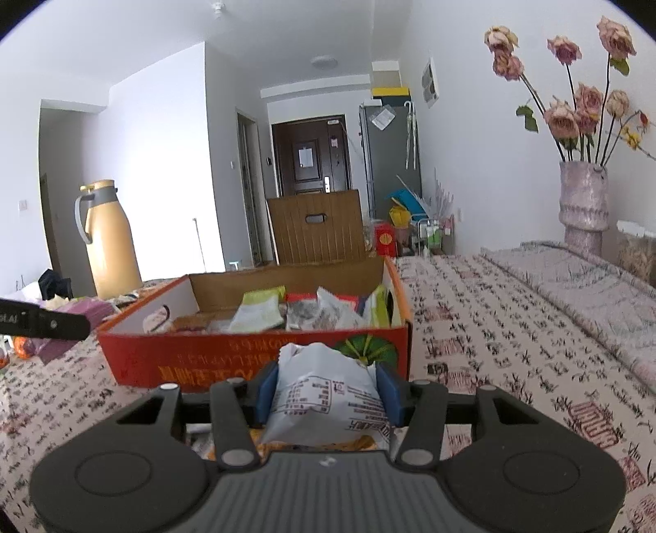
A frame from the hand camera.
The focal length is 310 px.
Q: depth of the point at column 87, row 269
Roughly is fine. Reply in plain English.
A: The depth of the point at column 87, row 269 is 3.0 metres.
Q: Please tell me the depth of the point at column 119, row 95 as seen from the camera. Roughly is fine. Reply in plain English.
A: The camera depth at the point at column 119, row 95 is 2.2 metres.
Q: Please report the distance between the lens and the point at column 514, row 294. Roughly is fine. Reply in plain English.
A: Measured from the camera, the point at column 514, row 294 is 0.4 metres away.
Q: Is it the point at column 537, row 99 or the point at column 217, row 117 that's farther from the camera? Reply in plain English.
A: Between the point at column 537, row 99 and the point at column 217, row 117, the greater distance from the camera belongs to the point at column 217, row 117.
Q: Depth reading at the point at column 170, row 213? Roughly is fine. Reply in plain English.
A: The distance between the camera and the point at column 170, row 213 comes out to 2.7 metres.
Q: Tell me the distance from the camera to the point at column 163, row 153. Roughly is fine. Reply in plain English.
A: The image puts the point at column 163, row 153 at a depth of 2.5 metres.
